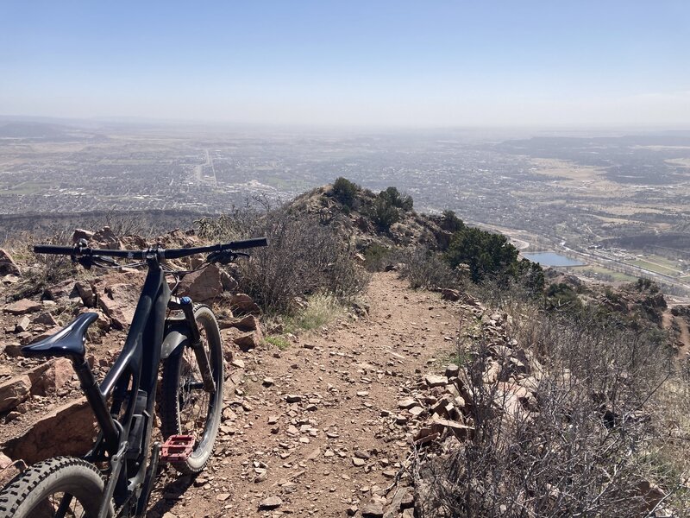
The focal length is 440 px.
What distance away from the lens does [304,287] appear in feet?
23.1

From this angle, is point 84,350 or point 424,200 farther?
point 424,200

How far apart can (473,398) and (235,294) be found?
382 cm

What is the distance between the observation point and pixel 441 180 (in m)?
70.9

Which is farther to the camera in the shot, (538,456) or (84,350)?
(538,456)

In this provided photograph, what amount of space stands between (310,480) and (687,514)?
2.40m

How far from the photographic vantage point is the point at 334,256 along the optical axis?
8359 millimetres

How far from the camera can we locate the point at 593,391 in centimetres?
382

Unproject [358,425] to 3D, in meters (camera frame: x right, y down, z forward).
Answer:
(0.12, 1.47, 3.95)

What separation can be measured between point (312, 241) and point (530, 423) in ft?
18.4

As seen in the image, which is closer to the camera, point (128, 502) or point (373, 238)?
point (128, 502)

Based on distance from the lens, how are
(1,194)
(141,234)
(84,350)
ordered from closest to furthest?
(84,350) → (141,234) → (1,194)

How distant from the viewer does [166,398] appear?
9.37 feet

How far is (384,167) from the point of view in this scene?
257 ft

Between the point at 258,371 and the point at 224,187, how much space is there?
33.3 m

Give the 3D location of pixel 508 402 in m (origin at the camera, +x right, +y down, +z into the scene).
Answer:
(1.26, 1.11, 3.42)

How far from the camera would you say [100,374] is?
12.0ft

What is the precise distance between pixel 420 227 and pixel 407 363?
14.0 metres

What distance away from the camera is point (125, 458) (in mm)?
2209

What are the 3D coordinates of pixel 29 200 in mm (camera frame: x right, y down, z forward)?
(-20763, -3834, 29266)

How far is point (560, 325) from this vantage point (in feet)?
20.2

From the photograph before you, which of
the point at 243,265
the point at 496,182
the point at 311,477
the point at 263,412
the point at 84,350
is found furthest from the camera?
the point at 496,182

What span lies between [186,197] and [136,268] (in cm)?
2578
